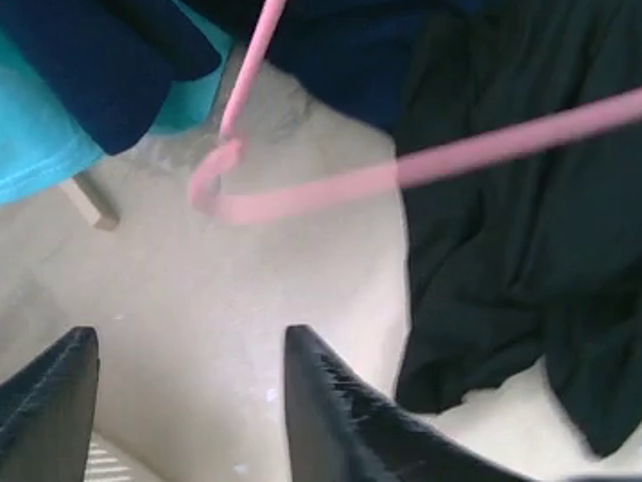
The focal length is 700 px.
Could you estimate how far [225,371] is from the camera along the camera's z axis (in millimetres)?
499

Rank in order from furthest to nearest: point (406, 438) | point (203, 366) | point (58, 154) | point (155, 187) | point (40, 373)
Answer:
point (155, 187)
point (203, 366)
point (58, 154)
point (40, 373)
point (406, 438)

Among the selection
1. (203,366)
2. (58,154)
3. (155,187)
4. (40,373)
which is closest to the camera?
(40,373)

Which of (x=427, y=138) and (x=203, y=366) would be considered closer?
(x=427, y=138)

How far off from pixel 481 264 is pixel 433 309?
37 mm

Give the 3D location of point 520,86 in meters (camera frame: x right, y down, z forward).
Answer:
(0.111, -0.087, 0.406)

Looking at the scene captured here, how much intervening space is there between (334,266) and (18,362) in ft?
0.936

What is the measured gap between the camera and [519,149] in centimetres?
39.1

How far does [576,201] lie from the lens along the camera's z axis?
36.3 centimetres

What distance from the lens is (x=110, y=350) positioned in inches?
21.01

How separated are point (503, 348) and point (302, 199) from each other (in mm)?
172

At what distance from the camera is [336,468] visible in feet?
0.281

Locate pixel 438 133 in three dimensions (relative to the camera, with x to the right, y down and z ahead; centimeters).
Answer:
(7.0, -6.5, 43.2)

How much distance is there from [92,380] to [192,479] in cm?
38.3

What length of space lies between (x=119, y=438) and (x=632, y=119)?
1.314 ft

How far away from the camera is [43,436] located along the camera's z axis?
97 mm

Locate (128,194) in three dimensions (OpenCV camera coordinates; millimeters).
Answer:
(-158, -38, 557)

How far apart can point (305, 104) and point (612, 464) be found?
0.994 feet

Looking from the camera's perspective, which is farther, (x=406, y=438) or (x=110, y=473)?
(x=110, y=473)

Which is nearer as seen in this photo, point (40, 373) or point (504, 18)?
point (40, 373)

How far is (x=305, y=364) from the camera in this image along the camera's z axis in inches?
4.70

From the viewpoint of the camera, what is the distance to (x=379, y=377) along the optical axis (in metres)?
0.462

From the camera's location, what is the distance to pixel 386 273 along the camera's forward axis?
474mm
